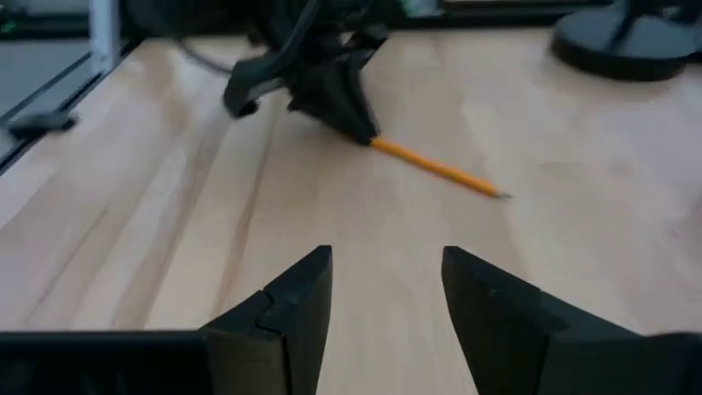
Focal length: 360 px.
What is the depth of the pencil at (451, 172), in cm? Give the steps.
True size ~ 12.4 cm
Opposite edges: (373, 140), (509, 197)
Size in the image = sqrt((509 - 373)**2 + (197 - 140)**2) = 147 px
Depth = focal length * true size / size in the image = 360 * 12.4 / 147 = 30.4 cm
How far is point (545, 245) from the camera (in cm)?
24.0
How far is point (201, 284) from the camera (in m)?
0.23
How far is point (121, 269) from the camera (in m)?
0.23
